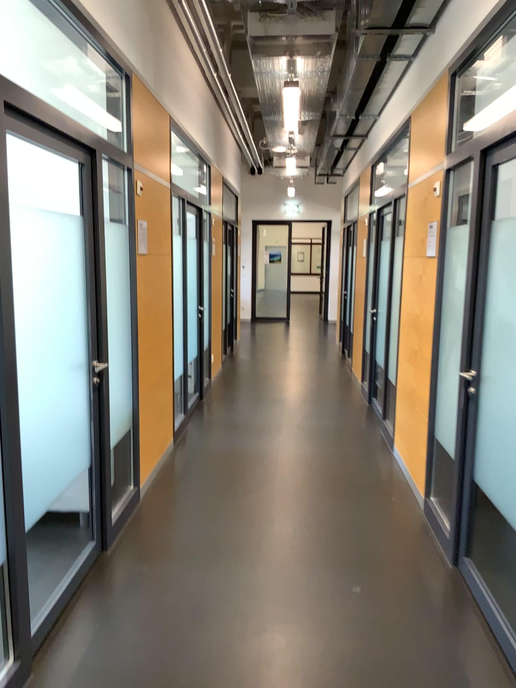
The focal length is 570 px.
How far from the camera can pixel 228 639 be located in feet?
7.71

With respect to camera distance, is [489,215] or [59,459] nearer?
[489,215]

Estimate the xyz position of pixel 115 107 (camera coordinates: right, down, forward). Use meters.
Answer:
(-0.93, -1.50, 3.74)

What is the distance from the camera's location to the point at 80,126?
97.6 inches

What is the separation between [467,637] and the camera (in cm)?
239

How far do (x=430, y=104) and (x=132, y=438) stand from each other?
283 cm

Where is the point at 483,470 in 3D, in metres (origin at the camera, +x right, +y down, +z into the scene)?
(1.11, 0.66, 2.80)

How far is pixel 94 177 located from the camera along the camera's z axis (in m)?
2.70

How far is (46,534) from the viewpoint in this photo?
3189 millimetres

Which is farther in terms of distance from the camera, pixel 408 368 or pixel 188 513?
pixel 408 368

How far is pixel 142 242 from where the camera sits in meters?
3.67

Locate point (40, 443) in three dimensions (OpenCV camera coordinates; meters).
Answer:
(-1.24, 0.61, 3.27)

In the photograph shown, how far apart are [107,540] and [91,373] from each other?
0.94m

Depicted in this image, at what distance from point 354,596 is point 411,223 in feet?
7.98

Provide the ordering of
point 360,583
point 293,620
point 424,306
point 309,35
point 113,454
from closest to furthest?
1. point 293,620
2. point 360,583
3. point 113,454
4. point 424,306
5. point 309,35

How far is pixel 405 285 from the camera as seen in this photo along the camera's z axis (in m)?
4.01

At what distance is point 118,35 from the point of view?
3.14m

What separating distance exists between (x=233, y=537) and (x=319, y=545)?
0.48 metres

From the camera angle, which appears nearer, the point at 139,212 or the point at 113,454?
the point at 113,454

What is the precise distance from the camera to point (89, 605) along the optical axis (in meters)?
2.57

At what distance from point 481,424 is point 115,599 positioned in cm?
191

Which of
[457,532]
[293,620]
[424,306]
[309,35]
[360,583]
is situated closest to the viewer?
[293,620]

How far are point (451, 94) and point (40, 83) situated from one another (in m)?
2.45
